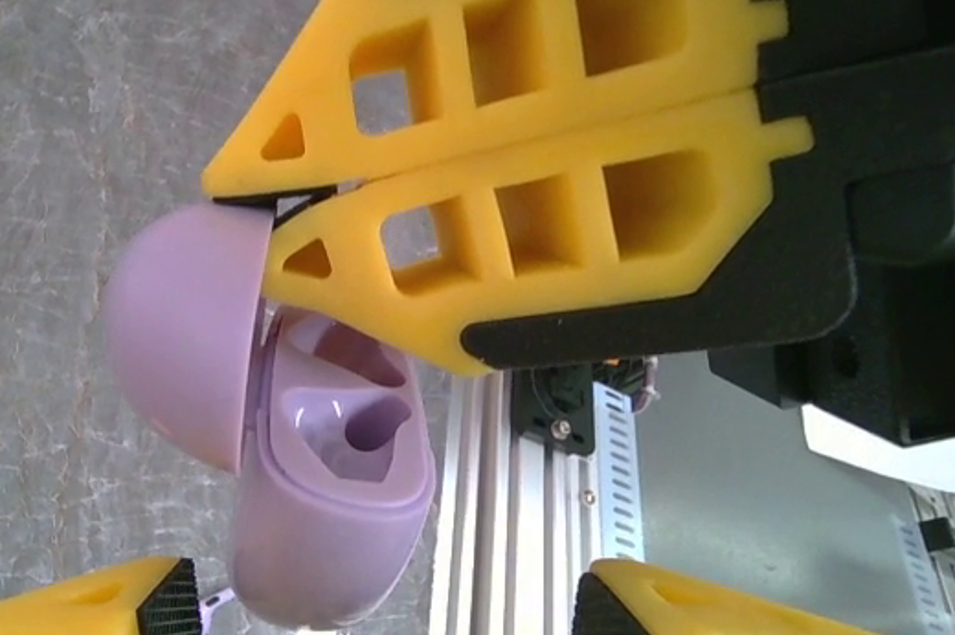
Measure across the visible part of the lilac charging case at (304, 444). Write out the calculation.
Physical span ≈ 4.9 cm
Edges: (177, 213), (387, 593)
Span in the image = √((387 - 177)² + (593 - 213)²) = 434 px
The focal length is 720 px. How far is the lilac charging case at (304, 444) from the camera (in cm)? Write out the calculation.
Distance = focal length × physical span / span in the image = 720 × 4.9 / 434 = 8.1 cm
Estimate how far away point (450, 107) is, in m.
0.076
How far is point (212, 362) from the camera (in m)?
0.075
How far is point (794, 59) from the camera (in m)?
0.066
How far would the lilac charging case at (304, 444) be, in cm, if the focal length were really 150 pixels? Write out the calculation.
Distance = focal length × physical span / span in the image = 150 × 4.9 / 434 = 1.7 cm
